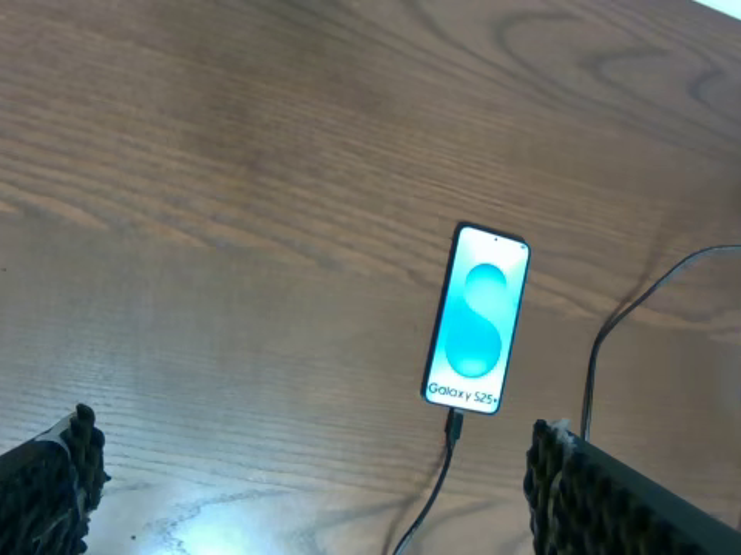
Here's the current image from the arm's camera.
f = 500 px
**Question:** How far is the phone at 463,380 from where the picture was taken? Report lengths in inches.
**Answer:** 17 in.

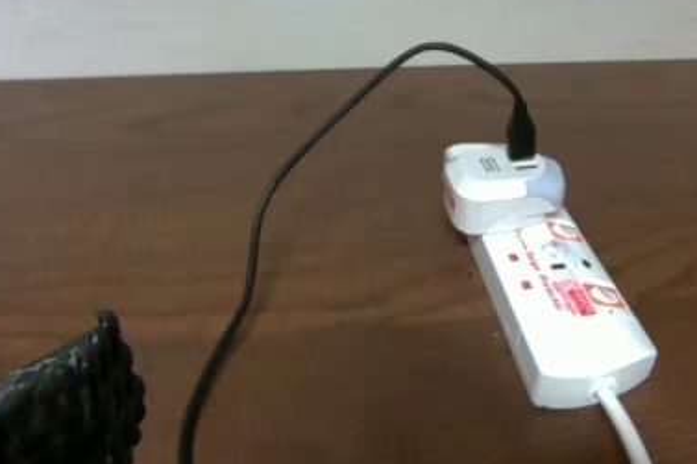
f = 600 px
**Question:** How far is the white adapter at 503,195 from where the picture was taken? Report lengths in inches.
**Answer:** 13 in.

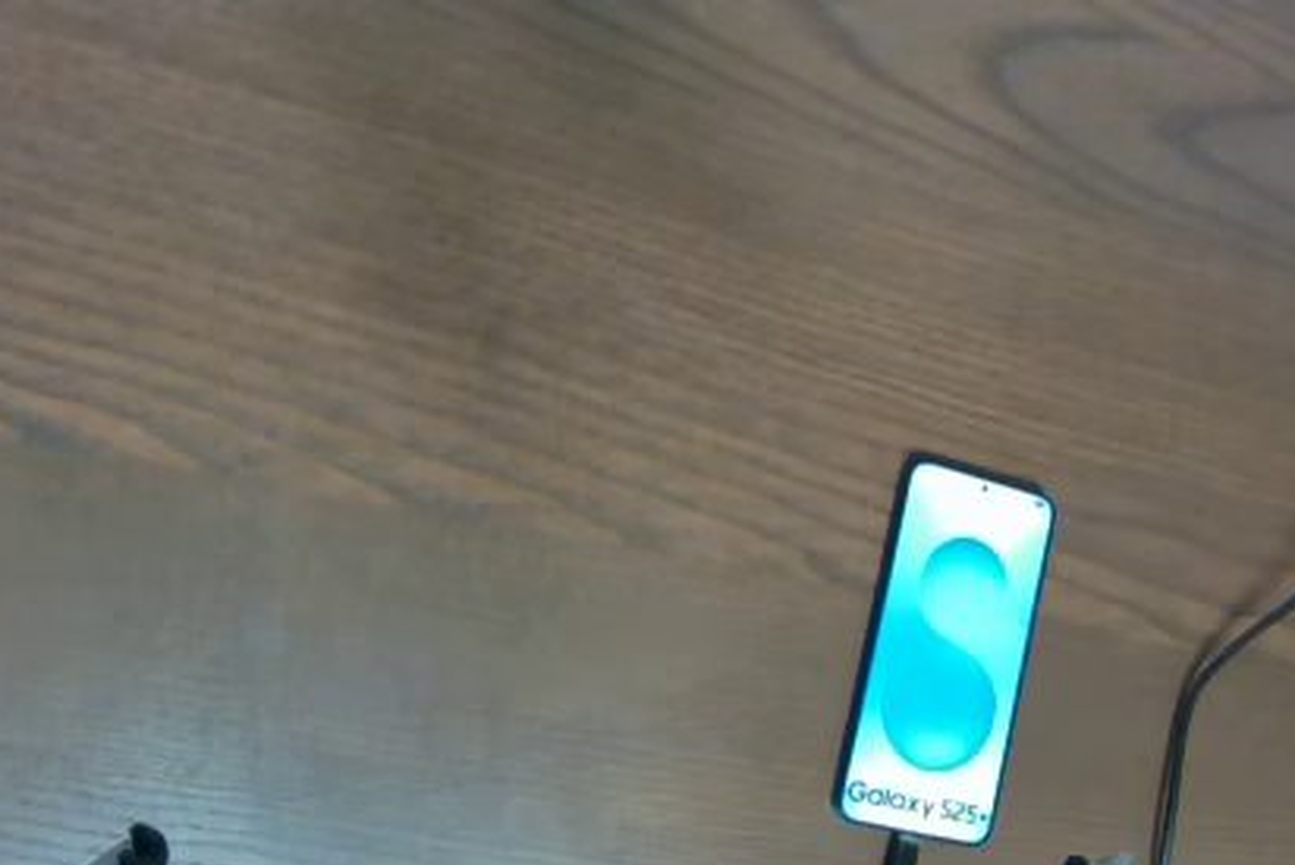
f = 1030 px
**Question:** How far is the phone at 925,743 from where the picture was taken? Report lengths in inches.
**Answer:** 17 in.

